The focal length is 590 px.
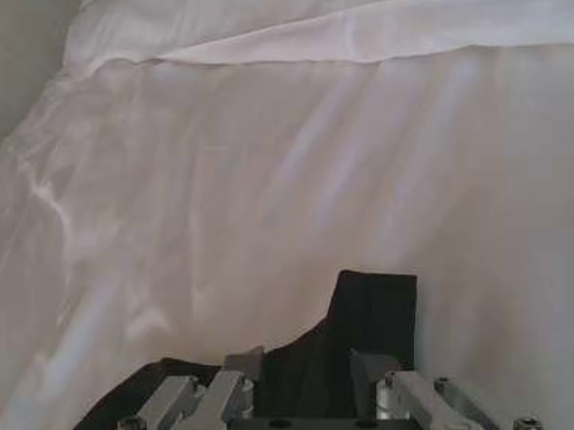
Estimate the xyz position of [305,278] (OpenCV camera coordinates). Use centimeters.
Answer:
(1.0, 3.3, 31.0)

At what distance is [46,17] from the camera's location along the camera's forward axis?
327.8cm

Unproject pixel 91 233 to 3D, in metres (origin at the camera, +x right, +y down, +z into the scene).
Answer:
(-0.193, 0.018, 0.582)

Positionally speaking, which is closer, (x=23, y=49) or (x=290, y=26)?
(x=290, y=26)

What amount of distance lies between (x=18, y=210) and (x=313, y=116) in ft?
2.095

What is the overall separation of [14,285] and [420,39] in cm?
51.2

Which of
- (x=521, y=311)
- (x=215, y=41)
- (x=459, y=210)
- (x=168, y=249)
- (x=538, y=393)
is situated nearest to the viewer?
(x=538, y=393)

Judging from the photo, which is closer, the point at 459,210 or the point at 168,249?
the point at 459,210

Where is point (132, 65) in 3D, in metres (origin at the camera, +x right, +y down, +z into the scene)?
(-0.213, -0.206, 0.819)

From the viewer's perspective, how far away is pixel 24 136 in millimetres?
1305

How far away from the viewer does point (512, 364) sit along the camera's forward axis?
203 mm

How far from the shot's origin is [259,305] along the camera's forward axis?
1.073 ft

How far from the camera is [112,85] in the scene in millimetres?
832

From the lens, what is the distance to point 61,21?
3.316m

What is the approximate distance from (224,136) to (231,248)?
0.118m

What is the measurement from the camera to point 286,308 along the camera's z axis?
310mm

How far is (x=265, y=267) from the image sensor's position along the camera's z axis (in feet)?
1.113

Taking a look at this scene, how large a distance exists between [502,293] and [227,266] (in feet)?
0.618

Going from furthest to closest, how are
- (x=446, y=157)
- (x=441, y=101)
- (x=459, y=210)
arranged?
(x=441, y=101)
(x=446, y=157)
(x=459, y=210)

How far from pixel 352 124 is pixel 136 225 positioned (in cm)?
21.4

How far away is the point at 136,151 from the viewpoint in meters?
0.605

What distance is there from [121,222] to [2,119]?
310.7cm

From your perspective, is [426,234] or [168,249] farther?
[168,249]
